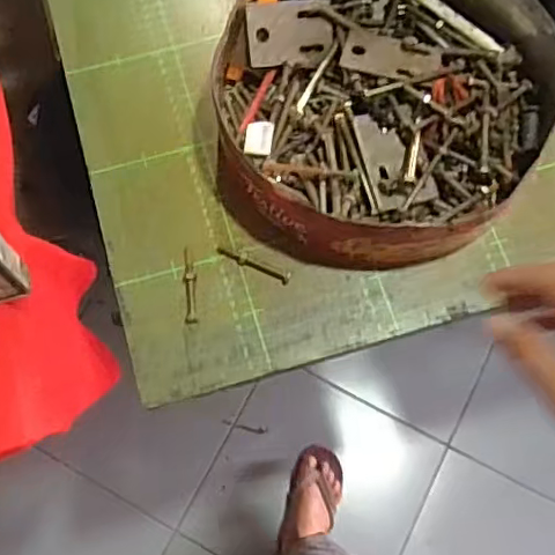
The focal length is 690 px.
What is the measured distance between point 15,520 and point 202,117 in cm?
108.7

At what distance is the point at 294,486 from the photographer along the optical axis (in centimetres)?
133.0

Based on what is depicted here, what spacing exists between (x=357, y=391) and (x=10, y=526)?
2.474 feet

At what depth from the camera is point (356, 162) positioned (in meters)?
0.537

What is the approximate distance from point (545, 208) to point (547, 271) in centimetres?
20.3

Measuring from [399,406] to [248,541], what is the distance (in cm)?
41.0

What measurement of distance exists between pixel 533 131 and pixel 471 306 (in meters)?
0.148

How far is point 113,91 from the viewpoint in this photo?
0.587 meters

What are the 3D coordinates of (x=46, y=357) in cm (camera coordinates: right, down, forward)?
(-19.2, 6.7, 56.5)

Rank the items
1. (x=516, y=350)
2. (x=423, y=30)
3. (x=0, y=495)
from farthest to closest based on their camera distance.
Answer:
1. (x=0, y=495)
2. (x=423, y=30)
3. (x=516, y=350)

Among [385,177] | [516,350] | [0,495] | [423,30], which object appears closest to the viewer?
[516,350]

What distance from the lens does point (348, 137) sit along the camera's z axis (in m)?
0.542

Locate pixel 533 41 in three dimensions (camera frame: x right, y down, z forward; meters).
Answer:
(0.206, -0.190, 0.555)

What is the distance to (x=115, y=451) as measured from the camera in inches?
54.10

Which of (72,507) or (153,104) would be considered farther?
(72,507)

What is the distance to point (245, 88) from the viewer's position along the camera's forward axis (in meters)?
0.576

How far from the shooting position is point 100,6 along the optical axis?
2.008ft

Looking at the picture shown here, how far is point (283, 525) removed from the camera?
1.279 meters

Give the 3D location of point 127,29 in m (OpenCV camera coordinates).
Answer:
(-0.134, -0.222, 0.607)

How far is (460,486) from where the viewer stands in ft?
4.574

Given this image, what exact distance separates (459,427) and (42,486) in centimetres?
84.5

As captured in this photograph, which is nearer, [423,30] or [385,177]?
[385,177]

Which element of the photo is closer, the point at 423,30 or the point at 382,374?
the point at 423,30
